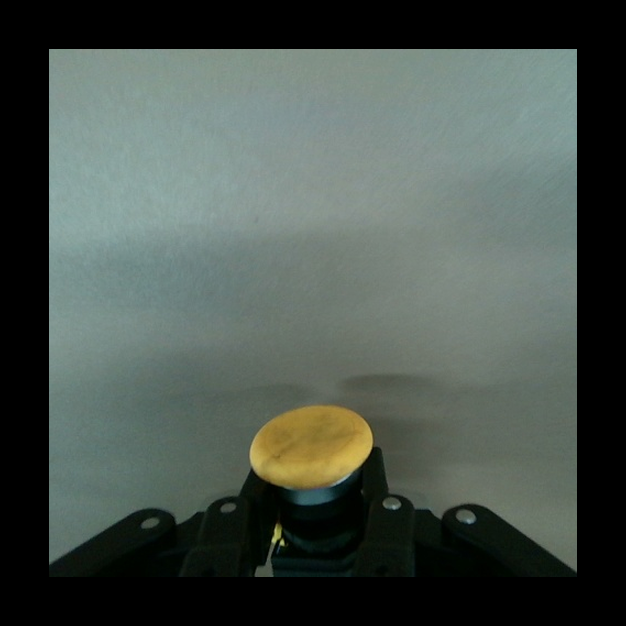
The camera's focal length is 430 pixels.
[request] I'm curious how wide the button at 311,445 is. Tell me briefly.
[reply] About 1.5 in, judging by the image.
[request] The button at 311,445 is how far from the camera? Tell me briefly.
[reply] Somewhere near 5.3 in.
